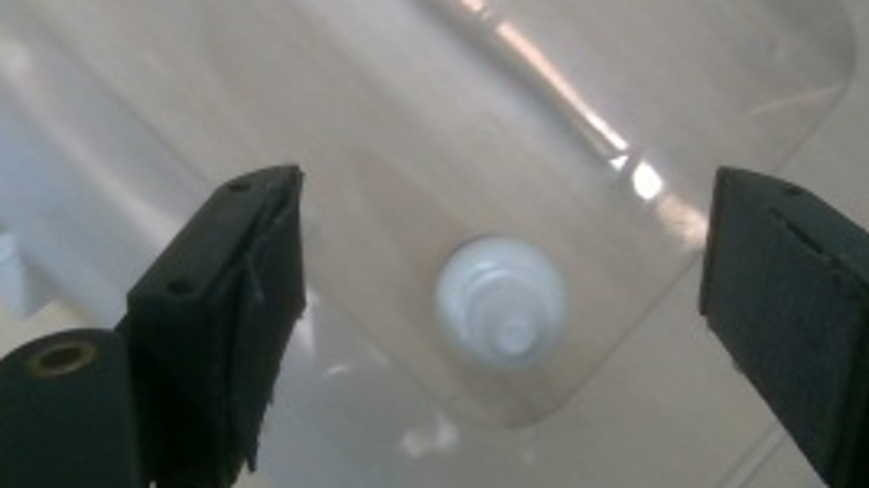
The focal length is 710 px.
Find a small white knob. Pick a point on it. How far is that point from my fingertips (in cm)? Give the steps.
Where the fingertips would meet: pixel (494, 206), depth ~ 11.2 cm
Small white knob: pixel (499, 291), depth ~ 21.5 cm
Ahead = object depth - fingertip depth = 21.5 - 11.2 = 10.3 cm
Right of the fingertips ~ 1.0 cm
Down from the fingertips ~ 3.2 cm
Straight-line distance = sqrt(ahead**2 + right**2 + down**2) = sqrt(10.3**2 + 1.0**2 + 3.2**2) = 10.8 cm
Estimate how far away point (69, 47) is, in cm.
21.9
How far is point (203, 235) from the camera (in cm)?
8.1
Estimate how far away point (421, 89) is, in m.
0.218
